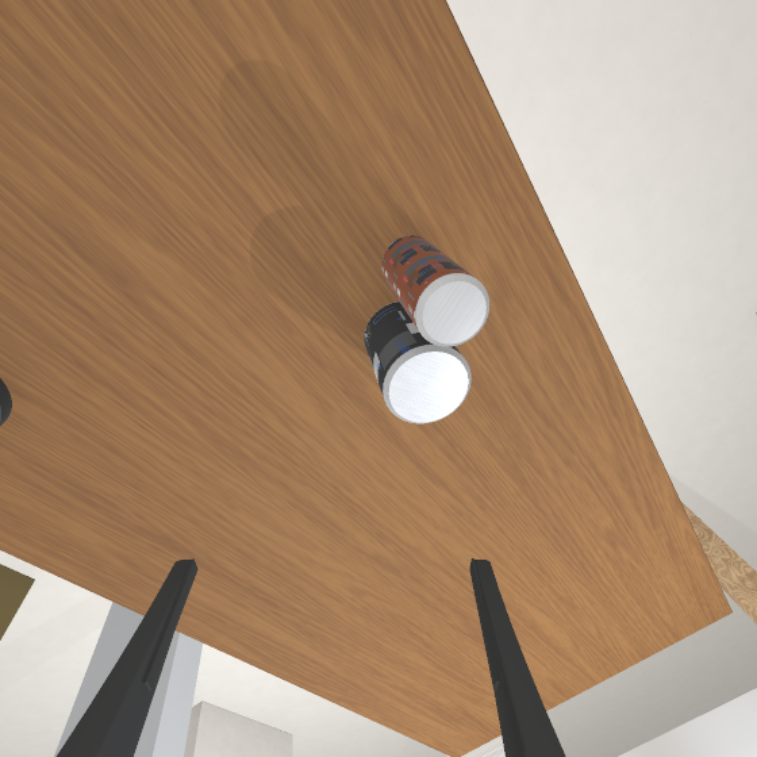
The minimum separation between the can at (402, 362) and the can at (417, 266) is 0.9 cm.
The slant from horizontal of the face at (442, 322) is 0°.
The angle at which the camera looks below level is 59°.
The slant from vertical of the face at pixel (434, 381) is 90°.
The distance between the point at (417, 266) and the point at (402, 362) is 7.2 cm.
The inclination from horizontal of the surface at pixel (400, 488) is 0°.
